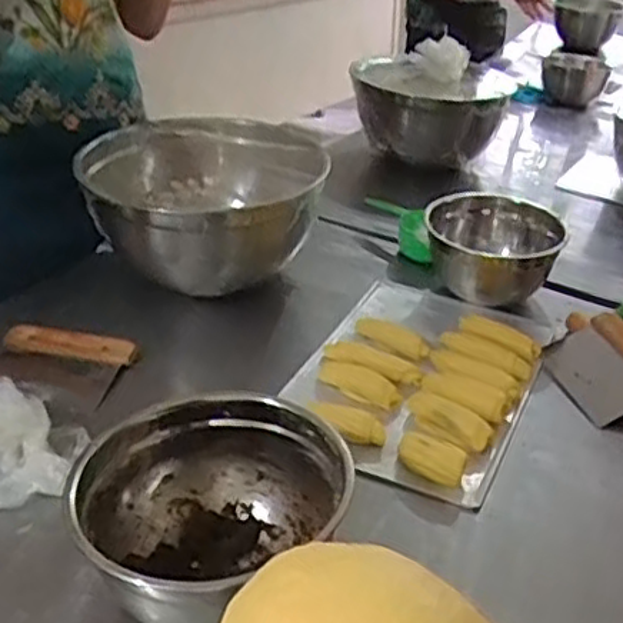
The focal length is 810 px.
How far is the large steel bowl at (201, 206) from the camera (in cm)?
104.0
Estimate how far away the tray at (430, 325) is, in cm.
93.0
